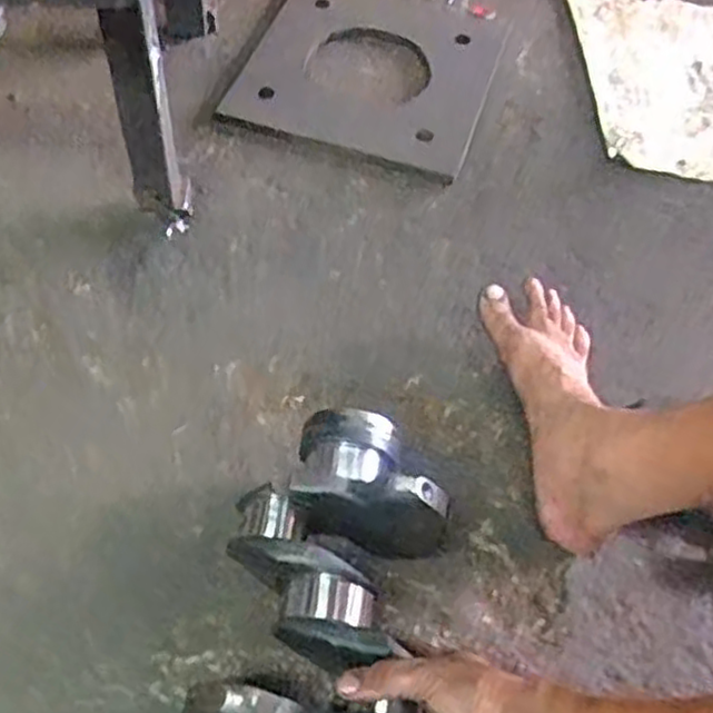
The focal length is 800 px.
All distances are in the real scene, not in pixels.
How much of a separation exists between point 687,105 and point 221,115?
618mm

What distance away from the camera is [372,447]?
24.96 inches

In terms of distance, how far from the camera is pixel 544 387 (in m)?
0.698

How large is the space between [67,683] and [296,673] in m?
0.176

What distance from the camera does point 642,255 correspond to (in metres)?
0.893

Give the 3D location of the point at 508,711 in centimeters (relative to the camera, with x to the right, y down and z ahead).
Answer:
(9.0, 20.9, 49.9)

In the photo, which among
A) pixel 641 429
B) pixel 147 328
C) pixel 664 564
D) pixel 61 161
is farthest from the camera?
pixel 61 161

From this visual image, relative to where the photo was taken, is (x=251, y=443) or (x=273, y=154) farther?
(x=273, y=154)

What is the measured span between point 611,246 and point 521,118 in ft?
0.701

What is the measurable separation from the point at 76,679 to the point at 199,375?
0.905 ft

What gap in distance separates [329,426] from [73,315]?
325mm

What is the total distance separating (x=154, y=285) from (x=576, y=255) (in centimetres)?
45.5

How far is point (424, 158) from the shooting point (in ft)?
3.095

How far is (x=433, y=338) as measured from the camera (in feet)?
2.687

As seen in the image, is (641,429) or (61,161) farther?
(61,161)

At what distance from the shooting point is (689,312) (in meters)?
0.865

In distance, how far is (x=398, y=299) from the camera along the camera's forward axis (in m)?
0.836

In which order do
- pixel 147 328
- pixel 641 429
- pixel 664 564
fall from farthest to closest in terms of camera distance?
1. pixel 147 328
2. pixel 664 564
3. pixel 641 429

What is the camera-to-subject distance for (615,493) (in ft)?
2.134

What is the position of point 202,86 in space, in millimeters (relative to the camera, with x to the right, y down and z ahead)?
(-189, -333, 958)

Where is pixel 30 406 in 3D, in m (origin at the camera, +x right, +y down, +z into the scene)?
(-0.302, 0.046, 0.738)

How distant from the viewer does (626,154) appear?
100.1cm
